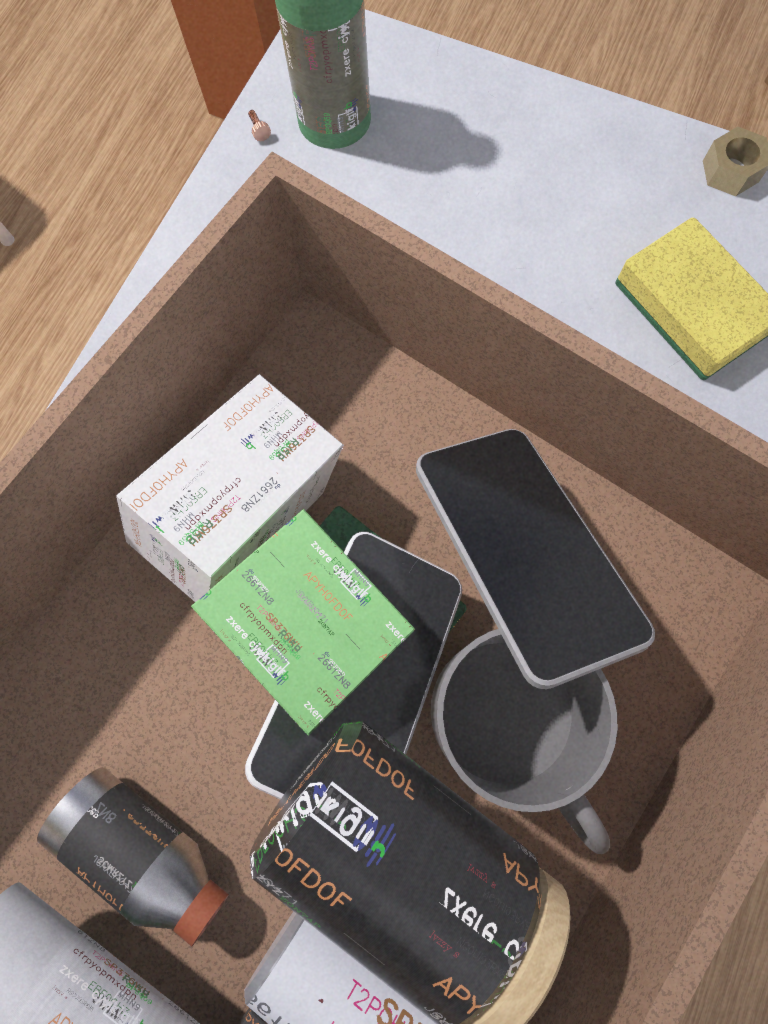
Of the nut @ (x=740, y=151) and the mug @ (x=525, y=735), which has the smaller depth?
The mug.
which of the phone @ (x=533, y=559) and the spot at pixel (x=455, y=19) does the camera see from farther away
The spot at pixel (x=455, y=19).
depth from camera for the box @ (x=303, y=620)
Approx. 0.341 m.
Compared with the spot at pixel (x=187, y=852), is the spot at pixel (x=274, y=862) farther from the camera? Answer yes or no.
No.
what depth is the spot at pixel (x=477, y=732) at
Approx. 0.424 m.
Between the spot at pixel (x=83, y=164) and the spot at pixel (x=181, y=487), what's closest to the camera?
The spot at pixel (x=181, y=487).
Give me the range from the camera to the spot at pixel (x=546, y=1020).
Approx. 0.363 m.
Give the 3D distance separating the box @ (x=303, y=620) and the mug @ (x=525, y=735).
Approx. 0.171 m.
